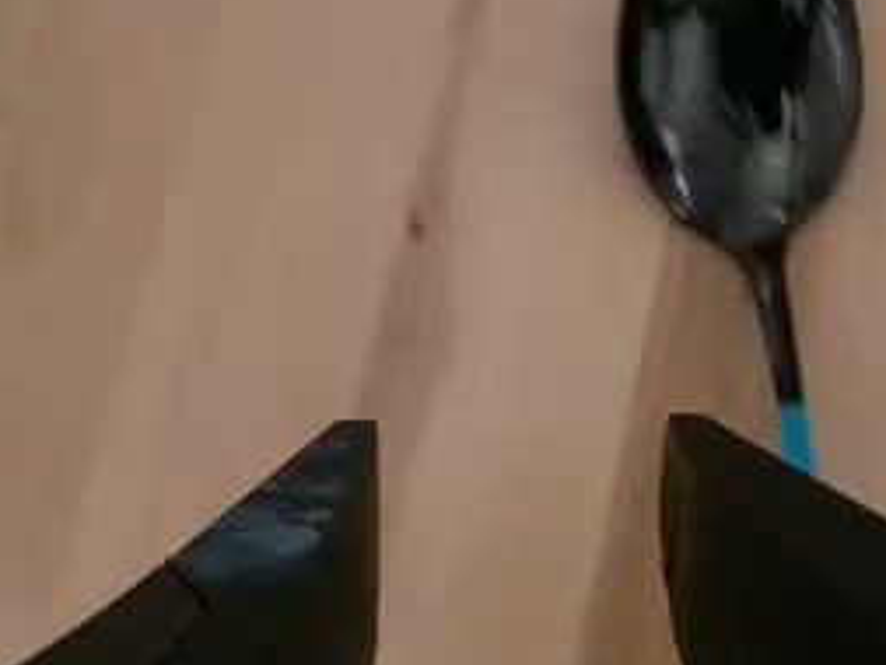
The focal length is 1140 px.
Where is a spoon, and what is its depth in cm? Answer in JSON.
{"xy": [747, 78], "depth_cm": 18.9}
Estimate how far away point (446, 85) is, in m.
0.211
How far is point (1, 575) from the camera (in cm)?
20.3
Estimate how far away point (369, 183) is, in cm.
20.9
